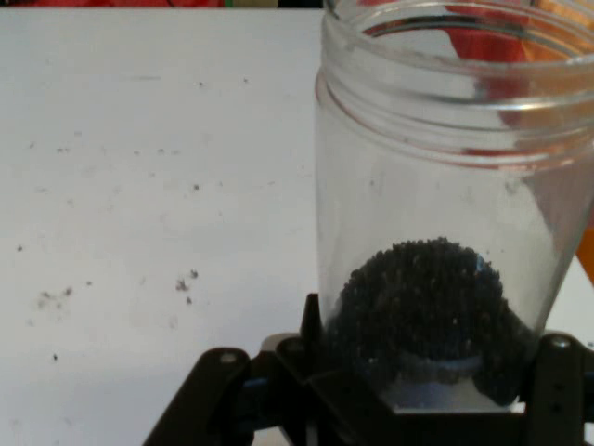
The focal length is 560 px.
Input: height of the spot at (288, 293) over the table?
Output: Approximately 0.0 cm.
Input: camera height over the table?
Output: Approximately 24.2 cm.
